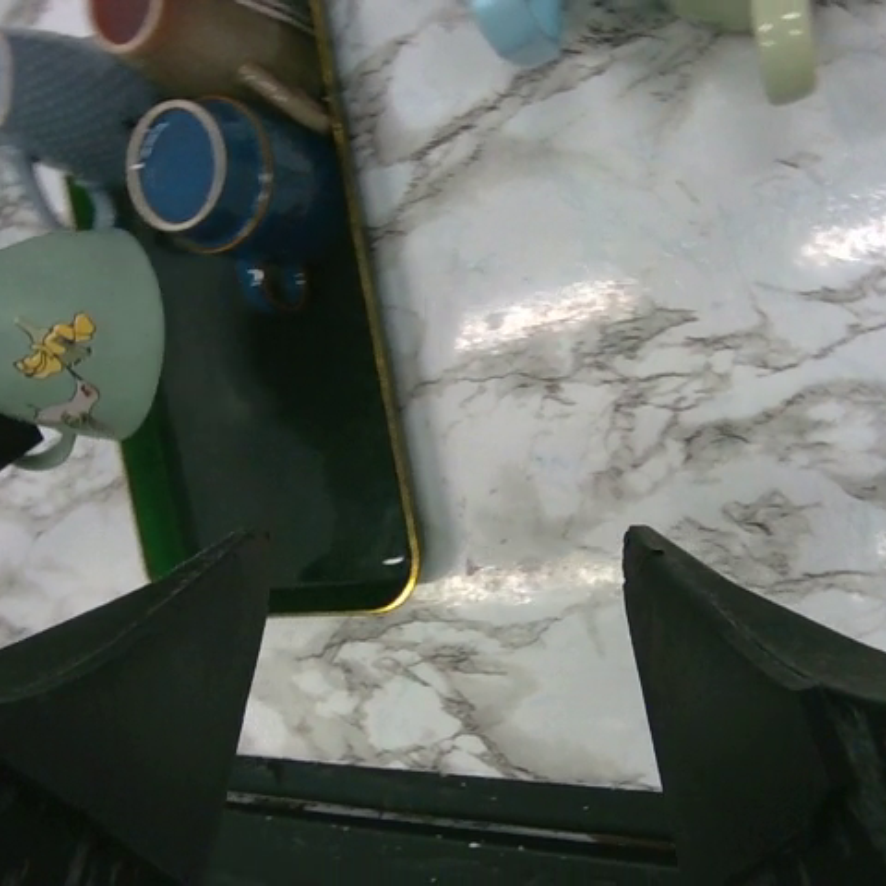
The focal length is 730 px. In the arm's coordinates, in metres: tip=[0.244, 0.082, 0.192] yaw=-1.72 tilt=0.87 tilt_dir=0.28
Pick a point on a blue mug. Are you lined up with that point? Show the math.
Blue mug: pixel (233, 179)
Going straight down, the gripper lands at: (642, 451)
Offset right in the image: about -0.140 m
Offset up in the image: about 0.110 m
Image right, in the arm's axes = (cos(yaw), sin(yaw)) = (cos(-1.72), sin(-1.72)) = (-0.149, -0.989)
Image up, in the arm's axes = (-sin(yaw), cos(yaw)) = (0.989, -0.149)
Move = offset right * image right + offset up * image up = -0.140 * (-0.149, -0.989) + 0.110 * (0.989, -0.149) = (0.130, 0.122) m
New position = tip + move = (0.244, 0.082) + (0.130, 0.122) = (0.374, 0.204) m
Distance to move = sqrt(0.130^2 + 0.122^2) = 0.178 m
Lined up (within 0.02 m)? 0.178 >= 0.02, so no
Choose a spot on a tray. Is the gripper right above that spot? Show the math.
Tray: pixel (274, 432)
Going straight down, the gripper lands at: (642, 451)
Offset right in the image: about -0.195 m
Offset up in the image: about 0.003 m
Image right, in the arm's axes = (cos(yaw), sin(yaw)) = (cos(-1.72), sin(-1.72)) = (-0.149, -0.989)
Image up, in the arm's axes = (-sin(yaw), cos(yaw)) = (0.989, -0.149)
Move = offset right * image right + offset up * image up = -0.195 * (-0.149, -0.989) + 0.003 * (0.989, -0.149) = (0.032, 0.192) m
New position = tip + move = (0.244, 0.082) + (0.032, 0.192) = (0.276, 0.274) m
Distance to move = sqrt(0.032^2 + 0.192^2) = 0.195 m
Lined up (within 0.02 m)? 0.195 >= 0.02, so no
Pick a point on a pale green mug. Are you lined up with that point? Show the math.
Pale green mug: pixel (783, 41)
Going straight down, the gripper lands at: (642, 451)
Offset right in the image: about 0.057 m
Offset up in the image: about 0.125 m
Image right, in the arm's axes = (cos(yaw), sin(yaw)) = (cos(-1.72), sin(-1.72)) = (-0.149, -0.989)
Image up, in the arm's axes = (-sin(yaw), cos(yaw)) = (0.989, -0.149)
Move = offset right * image right + offset up * image up = 0.057 * (-0.149, -0.989) + 0.125 * (0.989, -0.149) = (0.115, -0.075) m
New position = tip + move = (0.244, 0.082) + (0.115, -0.075) = (0.359, 0.007) m
Distance to move = sqrt(0.115^2 + (-0.075)^2) = 0.137 m
Lined up (within 0.02 m)? 0.137 >= 0.02, so no
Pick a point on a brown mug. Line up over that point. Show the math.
Brown mug: pixel (200, 47)
Going straight down, the gripper lands at: (642, 451)
Offset right in the image: about -0.159 m
Offset up in the image: about 0.165 m
Image right, in the arm's axes = (cos(yaw), sin(yaw)) = (cos(-1.72), sin(-1.72)) = (-0.149, -0.989)
Image up, in the arm's axes = (-sin(yaw), cos(yaw)) = (0.989, -0.149)
Move = offset right * image right + offset up * image up = -0.159 * (-0.149, -0.989) + 0.165 * (0.989, -0.149) = (0.187, 0.133) m
New position = tip + move = (0.244, 0.082) + (0.187, 0.133) = (0.431, 0.215) m
Distance to move = sqrt(0.187^2 + 0.133^2) = 0.229 m
Lined up before the move (within 0.02 m)? 0.229 >= 0.02, so no
